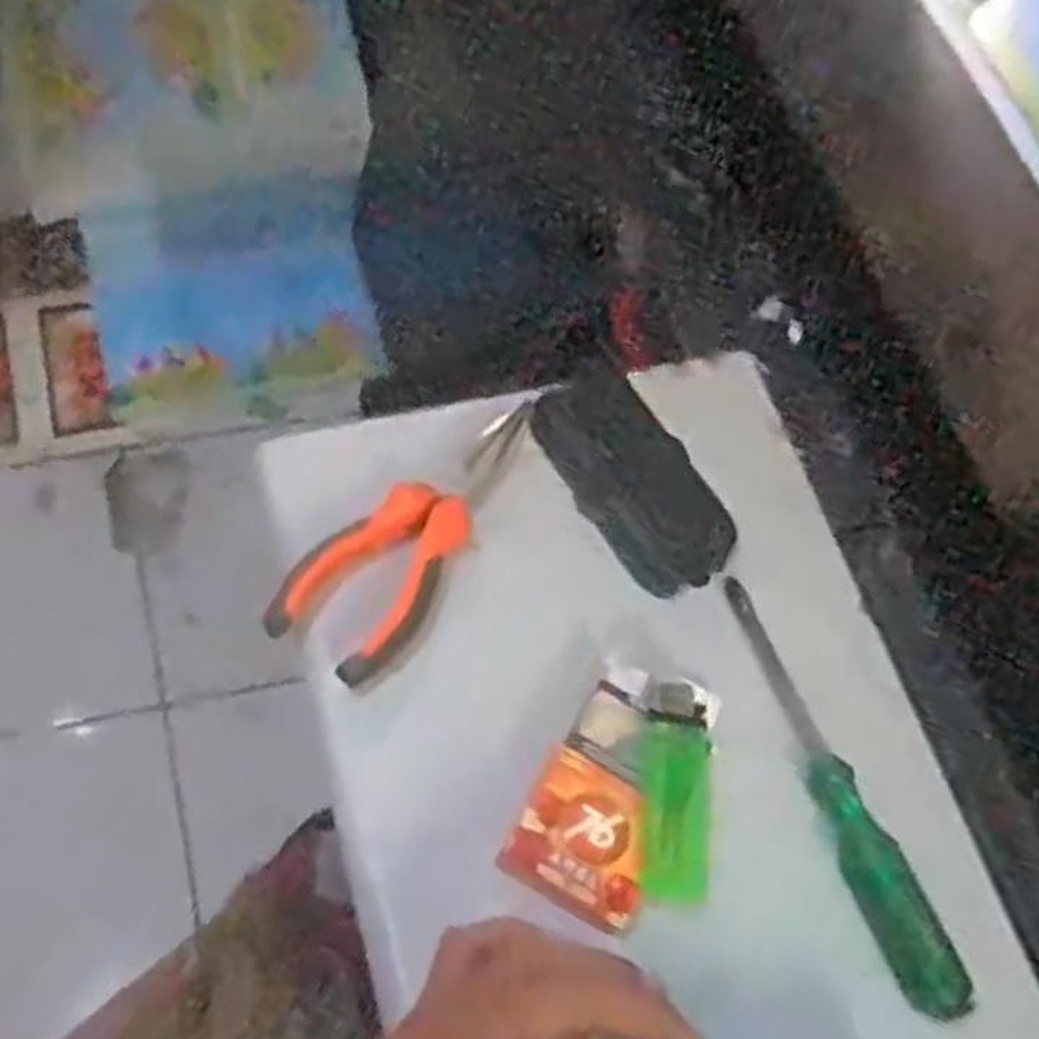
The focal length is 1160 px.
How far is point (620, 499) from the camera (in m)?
0.518
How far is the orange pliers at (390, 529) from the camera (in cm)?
49.8
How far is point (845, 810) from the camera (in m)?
0.453
